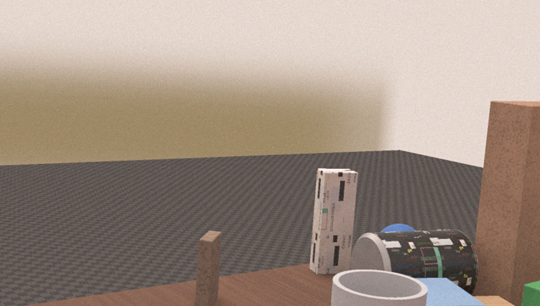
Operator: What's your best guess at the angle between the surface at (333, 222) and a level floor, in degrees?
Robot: 90°.
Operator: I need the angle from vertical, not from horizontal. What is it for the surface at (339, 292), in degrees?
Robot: 0°.
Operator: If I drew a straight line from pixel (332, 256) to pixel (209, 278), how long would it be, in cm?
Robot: 18.8 cm.
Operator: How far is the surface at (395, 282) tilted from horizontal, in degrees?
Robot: 90°.
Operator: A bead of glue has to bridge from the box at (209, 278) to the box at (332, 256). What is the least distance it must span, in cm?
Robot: 14.1 cm.
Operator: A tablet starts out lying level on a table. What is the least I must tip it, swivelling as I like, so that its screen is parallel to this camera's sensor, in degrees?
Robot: 82°.
